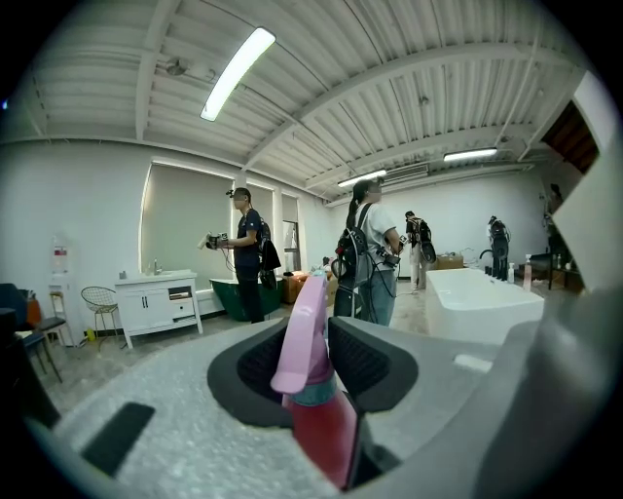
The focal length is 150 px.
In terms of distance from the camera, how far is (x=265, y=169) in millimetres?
2986

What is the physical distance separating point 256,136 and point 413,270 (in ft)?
13.59

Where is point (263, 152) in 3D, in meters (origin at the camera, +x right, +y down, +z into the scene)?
(-0.859, -1.683, 2.277)

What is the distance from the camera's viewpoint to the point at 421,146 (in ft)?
6.90

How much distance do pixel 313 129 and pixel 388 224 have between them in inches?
86.36

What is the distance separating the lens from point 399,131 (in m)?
2.01

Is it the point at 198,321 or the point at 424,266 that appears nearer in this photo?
the point at 198,321

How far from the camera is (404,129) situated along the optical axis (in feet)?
6.34

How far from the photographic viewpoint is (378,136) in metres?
2.23

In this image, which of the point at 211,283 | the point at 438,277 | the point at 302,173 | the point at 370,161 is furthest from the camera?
the point at 302,173

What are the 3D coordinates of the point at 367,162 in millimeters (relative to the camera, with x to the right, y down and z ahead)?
(1225, -1873, 2861)

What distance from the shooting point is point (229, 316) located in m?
2.12

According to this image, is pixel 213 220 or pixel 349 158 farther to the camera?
pixel 349 158

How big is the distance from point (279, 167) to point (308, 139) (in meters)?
1.09

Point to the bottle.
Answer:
(320, 419)

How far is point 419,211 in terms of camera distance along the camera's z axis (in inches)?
133.61

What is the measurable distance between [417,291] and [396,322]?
1.51 meters

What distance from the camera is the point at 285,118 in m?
1.81
